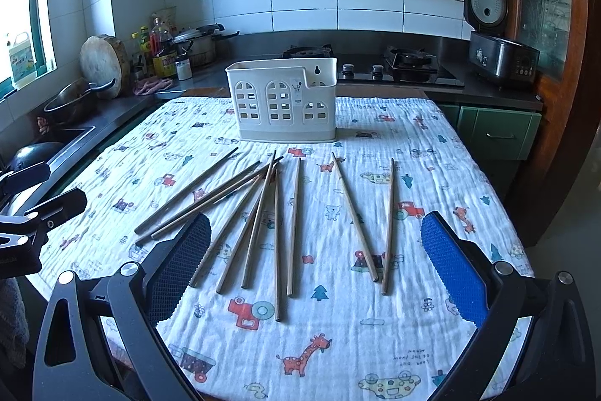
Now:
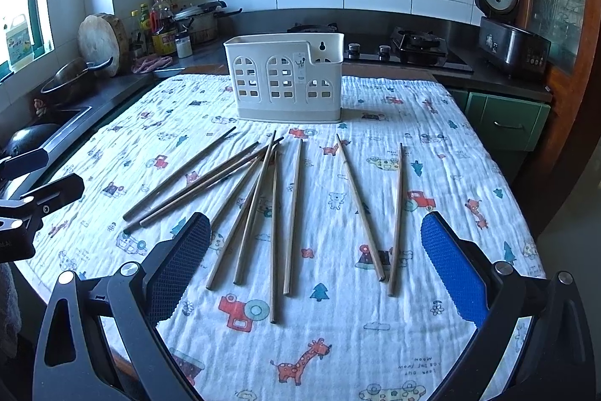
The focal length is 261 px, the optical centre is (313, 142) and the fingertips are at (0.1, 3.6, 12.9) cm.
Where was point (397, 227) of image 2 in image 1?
[389, 234]
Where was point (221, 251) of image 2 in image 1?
[229, 259]
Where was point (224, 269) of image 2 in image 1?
[232, 275]
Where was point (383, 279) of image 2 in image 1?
[377, 280]
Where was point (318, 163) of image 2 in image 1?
[316, 179]
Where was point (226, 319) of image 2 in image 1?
[235, 319]
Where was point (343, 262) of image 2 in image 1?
[339, 266]
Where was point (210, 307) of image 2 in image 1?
[220, 309]
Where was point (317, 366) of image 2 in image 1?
[319, 358]
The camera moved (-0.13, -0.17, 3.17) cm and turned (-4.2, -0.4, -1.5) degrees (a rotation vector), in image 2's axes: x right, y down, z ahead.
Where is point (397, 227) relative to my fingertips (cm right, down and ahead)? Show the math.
In image 1: (389, 234)
Lens distortion: too large to triangulate
Estimated depth ≈ 25.5 cm
Right of the camera ≈ 9.0 cm
Down from the camera ≈ 9.0 cm
From the fingertips = (right, down, depth) - fingertips = (9.0, 9.0, 25.5) - (0.1, 3.6, 12.9) = (8.9, 5.4, 12.6) cm
Between the fingers? no
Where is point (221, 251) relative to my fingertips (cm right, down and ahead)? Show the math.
In image 1: (229, 259)
Lens distortion: too large to triangulate
Estimated depth ≈ 23.2 cm
Right of the camera ≈ -9.1 cm
Down from the camera ≈ 10.8 cm
From the fingertips = (right, down, depth) - fingertips = (-9.1, 10.8, 23.2) - (0.1, 3.6, 12.9) = (-9.2, 7.2, 10.3) cm
Between the fingers? no
